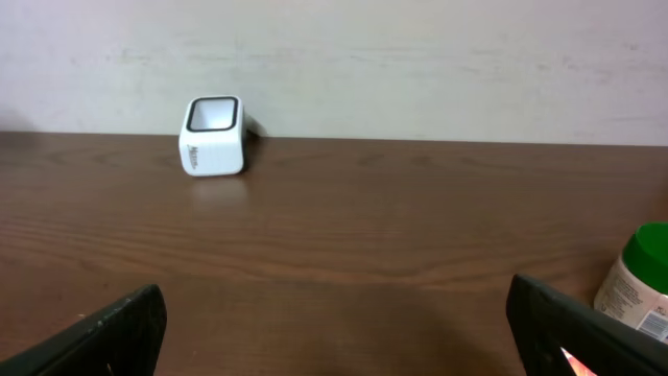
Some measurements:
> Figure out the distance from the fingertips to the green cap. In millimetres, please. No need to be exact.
270 millimeters.
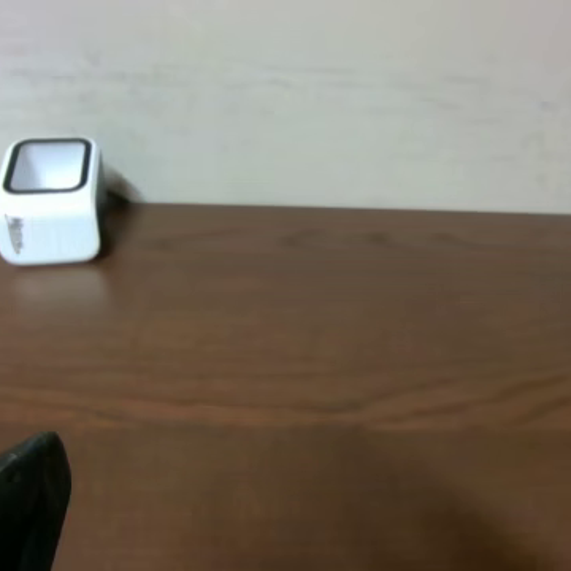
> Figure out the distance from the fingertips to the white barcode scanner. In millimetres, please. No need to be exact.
444 millimeters.
